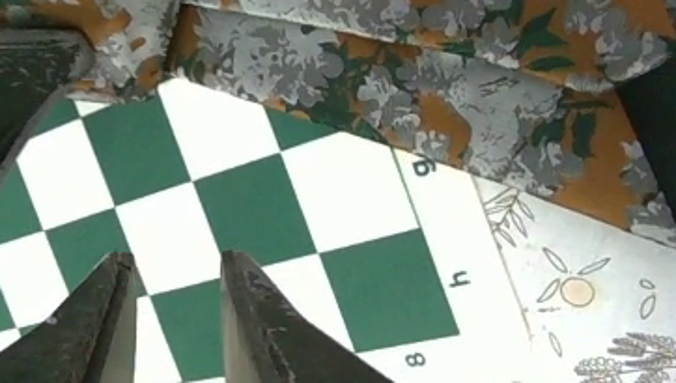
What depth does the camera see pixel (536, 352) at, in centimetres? about 26.8 cm
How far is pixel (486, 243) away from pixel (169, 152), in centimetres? about 11.4 cm
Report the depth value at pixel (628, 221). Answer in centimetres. about 23.9 cm
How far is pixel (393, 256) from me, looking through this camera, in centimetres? about 27.5 cm
